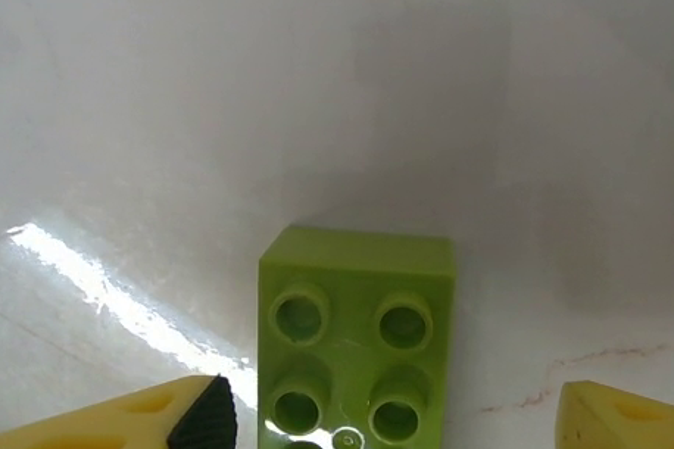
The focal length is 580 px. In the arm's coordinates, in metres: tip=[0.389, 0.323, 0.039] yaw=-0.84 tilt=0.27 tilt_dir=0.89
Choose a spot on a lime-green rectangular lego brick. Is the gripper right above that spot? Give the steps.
Lime-green rectangular lego brick: at (337, 249)
Spot straight below the gripper: (394, 404)
Error right in the image ≈ -0.010 m
Error up in the image ≈ 0.023 m
Image right, in the arm's axes = (cos(yaw), sin(yaw)) = (cos(-0.84), sin(-0.84)) = (0.667, -0.745)
Image up, in the arm's axes = (-sin(yaw), cos(yaw)) = (0.745, 0.667)
Move = error right · image right + error up · image up = -0.010 · (0.667, -0.745) + 0.023 · (0.745, 0.667) = (0.010, 0.023) m
Target = tip + move = (0.389, 0.323) + (0.010, 0.023) = (0.399, 0.346) m
Length of the move = √(0.010² + 0.023²) = 0.025 m
Lined up (within 0.02 m)? 0.025 ≥ 0.02, so no
